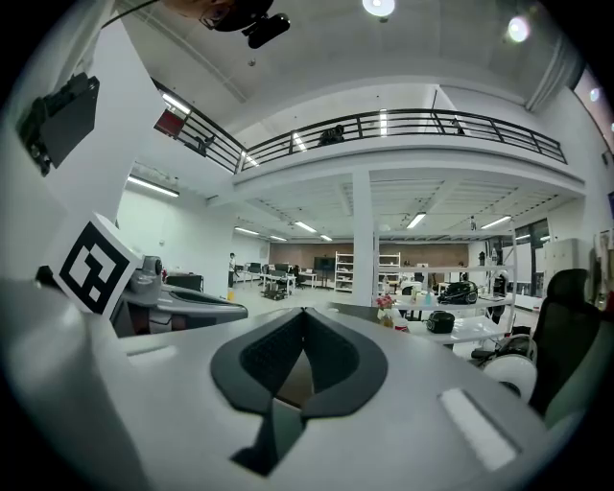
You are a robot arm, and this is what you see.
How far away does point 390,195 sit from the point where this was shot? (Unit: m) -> about 2.54 m
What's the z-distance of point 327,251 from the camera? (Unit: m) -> about 5.47 m
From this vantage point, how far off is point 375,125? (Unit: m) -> about 1.82 m
